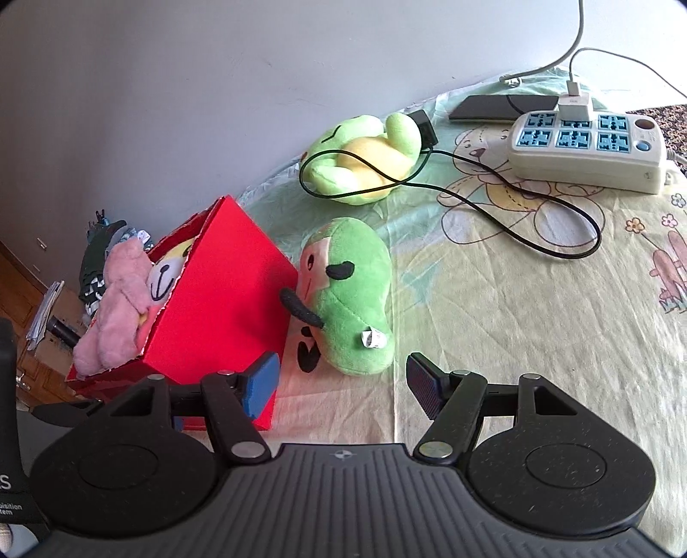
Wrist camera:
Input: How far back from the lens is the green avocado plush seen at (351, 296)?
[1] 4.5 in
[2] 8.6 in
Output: [2]
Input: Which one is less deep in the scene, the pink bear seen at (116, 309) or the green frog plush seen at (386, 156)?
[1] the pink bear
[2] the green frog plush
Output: [1]
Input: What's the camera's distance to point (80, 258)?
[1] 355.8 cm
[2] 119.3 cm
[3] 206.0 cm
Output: [2]
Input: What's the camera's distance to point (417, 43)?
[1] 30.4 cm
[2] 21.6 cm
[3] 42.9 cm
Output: [3]
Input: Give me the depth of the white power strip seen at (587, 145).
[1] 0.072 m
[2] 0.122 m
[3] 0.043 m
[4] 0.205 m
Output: [4]
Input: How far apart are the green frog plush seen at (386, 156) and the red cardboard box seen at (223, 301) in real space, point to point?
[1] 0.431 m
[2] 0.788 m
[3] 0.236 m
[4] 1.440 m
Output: [3]
